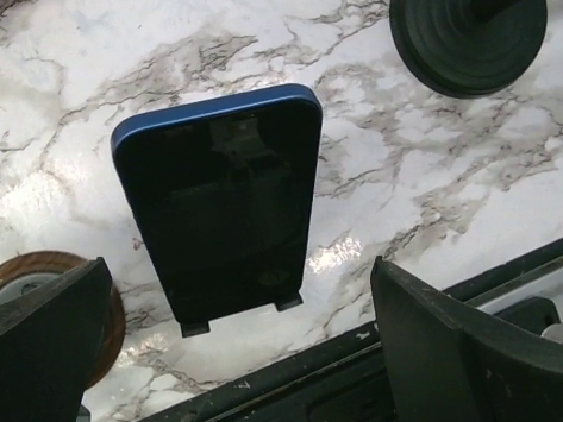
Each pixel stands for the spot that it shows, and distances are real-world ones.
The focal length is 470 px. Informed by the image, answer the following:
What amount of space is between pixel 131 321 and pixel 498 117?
0.293 m

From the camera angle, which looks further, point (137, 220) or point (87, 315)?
point (137, 220)

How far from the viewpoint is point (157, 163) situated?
5.88 inches

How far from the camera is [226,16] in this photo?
0.301m

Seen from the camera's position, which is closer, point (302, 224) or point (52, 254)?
point (302, 224)

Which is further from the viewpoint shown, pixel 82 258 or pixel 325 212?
pixel 325 212

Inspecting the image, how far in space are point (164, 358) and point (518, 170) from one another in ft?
0.932

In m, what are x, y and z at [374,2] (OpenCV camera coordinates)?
(0.063, -0.143, 0.322)

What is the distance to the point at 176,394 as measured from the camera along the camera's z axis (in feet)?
0.988

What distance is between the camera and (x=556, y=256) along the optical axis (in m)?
0.358

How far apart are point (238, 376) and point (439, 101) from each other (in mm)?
236

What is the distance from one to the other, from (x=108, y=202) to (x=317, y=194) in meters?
0.136

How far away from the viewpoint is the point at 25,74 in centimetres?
27.7

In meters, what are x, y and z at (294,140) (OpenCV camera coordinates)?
(0.004, -0.024, 0.163)

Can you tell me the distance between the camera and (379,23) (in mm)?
323

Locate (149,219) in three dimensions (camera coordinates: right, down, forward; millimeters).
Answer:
(-49, 3, 170)

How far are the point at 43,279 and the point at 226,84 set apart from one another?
16.6 cm

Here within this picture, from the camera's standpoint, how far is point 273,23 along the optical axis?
1.011 ft

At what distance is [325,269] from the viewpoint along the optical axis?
320 millimetres

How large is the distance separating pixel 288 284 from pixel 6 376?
0.174m

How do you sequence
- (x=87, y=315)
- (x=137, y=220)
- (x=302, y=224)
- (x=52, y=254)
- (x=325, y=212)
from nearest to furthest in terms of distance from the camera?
(x=87, y=315) → (x=137, y=220) → (x=302, y=224) → (x=52, y=254) → (x=325, y=212)

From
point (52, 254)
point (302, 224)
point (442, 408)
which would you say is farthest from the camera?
point (52, 254)

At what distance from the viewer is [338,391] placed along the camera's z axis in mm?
323
